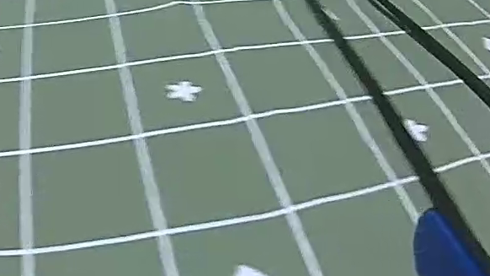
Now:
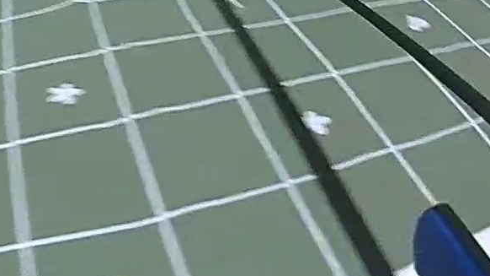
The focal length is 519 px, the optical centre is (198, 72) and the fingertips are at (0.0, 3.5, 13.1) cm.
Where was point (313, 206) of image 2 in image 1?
[418, 204]
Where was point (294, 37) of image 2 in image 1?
[387, 50]
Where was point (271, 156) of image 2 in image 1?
[379, 158]
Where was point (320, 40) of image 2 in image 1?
[410, 55]
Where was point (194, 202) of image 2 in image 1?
[315, 198]
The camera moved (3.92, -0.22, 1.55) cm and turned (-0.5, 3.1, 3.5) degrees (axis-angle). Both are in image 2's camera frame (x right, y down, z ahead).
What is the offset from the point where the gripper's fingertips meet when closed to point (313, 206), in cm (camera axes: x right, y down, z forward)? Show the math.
In image 1: (418, 204)
Lens distortion: too large to triangulate
Depth by eye ≈ 18.0 cm
Right of the camera ≈ 4.1 cm
Down from the camera ≈ 4.8 cm
From the fingertips = (right, down, depth) − fingertips = (4.1, 4.8, 18.0) − (0.0, 3.5, 13.1) = (4.1, 1.3, 4.9) cm
Between the fingers? no
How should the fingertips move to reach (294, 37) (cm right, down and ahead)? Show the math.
In image 1: (387, 50)
Lens distortion: too large to triangulate
Depth by eye ≈ 26.2 cm
Right of the camera = (x − centre x) × depth / focal length = (294 − 198) × 26.2 / 519 = 4.8 cm
Down from the camera = (y − centre y) × depth / focal length = (37 − 72) × 26.2 / 519 = -1.8 cm
From the fingertips = (right, down, depth) − fingertips = (4.8, -1.8, 26.2) − (0.0, 3.5, 13.1) = (4.8, -5.3, 13.1) cm
Between the fingers? no
